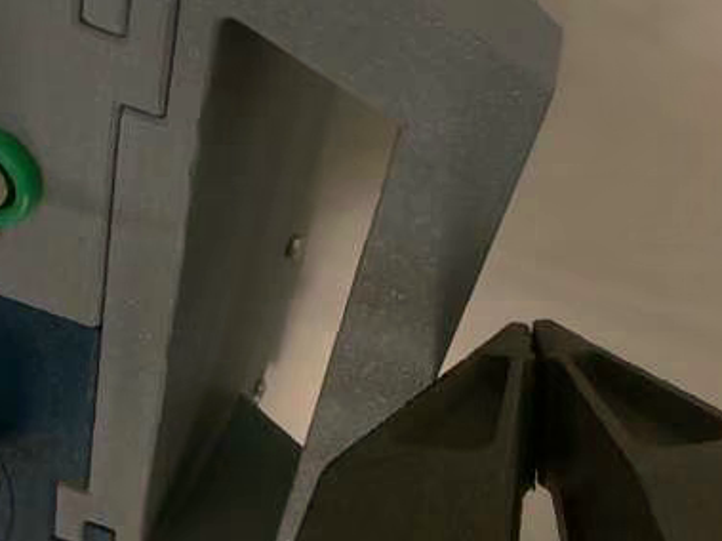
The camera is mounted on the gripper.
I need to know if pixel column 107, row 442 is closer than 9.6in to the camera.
Yes.
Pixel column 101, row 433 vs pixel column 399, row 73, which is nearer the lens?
pixel column 399, row 73
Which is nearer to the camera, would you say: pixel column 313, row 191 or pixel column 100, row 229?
pixel column 100, row 229
